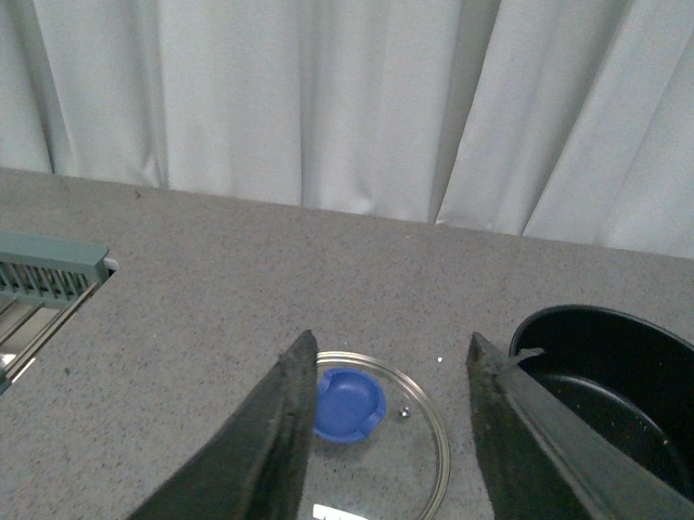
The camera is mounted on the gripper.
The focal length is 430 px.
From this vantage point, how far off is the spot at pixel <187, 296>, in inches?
18.1 inches.
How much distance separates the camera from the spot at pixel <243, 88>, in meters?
0.536 meters or so.
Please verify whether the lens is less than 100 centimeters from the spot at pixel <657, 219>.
Yes
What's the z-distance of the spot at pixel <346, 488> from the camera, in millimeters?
I'd estimate 307 millimeters.
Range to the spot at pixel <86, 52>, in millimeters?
That's 532 millimeters.
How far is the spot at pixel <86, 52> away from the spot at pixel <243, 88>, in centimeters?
About 20.0 centimeters, straight-line.
